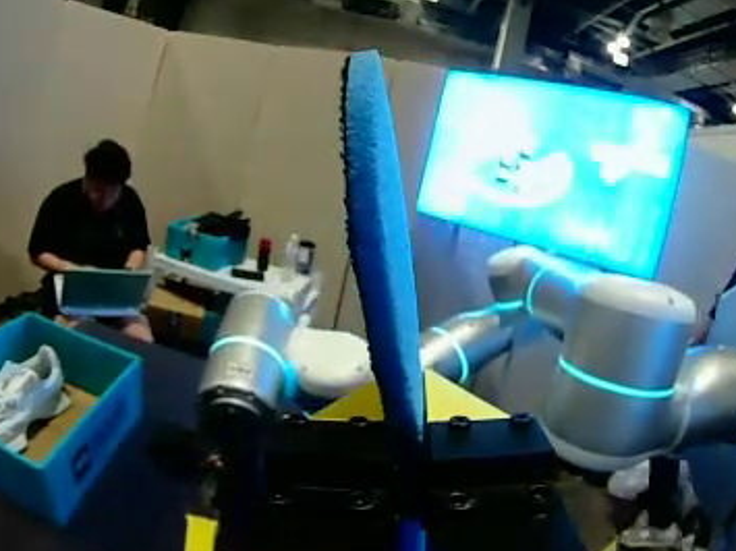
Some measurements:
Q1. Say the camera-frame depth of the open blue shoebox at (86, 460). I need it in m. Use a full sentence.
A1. The camera is separated from the open blue shoebox at (86, 460) by 0.553 m.

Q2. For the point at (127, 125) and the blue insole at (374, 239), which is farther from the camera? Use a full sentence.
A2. Between the point at (127, 125) and the blue insole at (374, 239), the object deeper in the scene is the point at (127, 125).

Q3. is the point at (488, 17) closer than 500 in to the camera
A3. Yes.

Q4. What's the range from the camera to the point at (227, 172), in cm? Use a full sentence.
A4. From the lens, the point at (227, 172) is about 240.2 cm away.

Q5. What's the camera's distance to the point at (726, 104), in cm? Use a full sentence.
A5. The range from the camera to the point at (726, 104) is 492.3 cm.

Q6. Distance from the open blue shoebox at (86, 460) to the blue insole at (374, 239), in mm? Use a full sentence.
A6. The vector from the blue insole at (374, 239) to the open blue shoebox at (86, 460) has a length of 732 mm.

